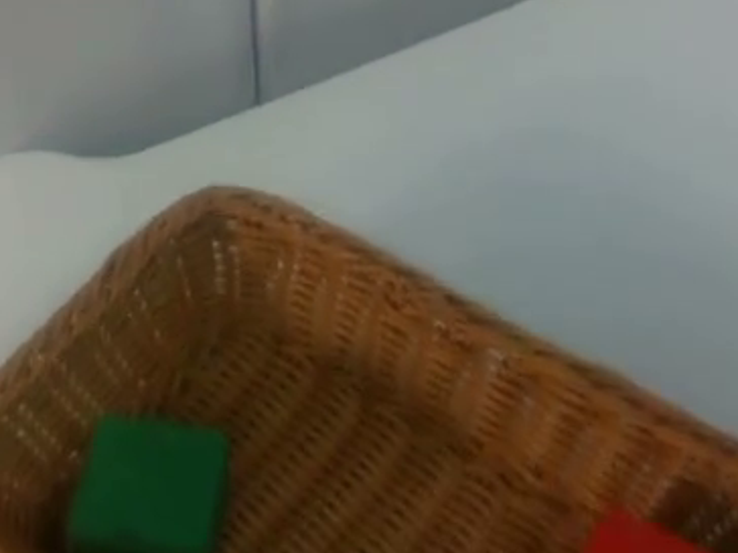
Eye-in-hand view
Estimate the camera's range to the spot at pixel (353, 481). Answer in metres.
0.487 m
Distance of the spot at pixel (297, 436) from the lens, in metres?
0.497 m
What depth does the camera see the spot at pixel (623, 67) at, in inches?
25.5 in
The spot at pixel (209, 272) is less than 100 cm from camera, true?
yes
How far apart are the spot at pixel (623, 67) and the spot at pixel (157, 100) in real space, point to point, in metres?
0.234 m
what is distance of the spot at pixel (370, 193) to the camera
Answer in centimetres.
59.3 cm
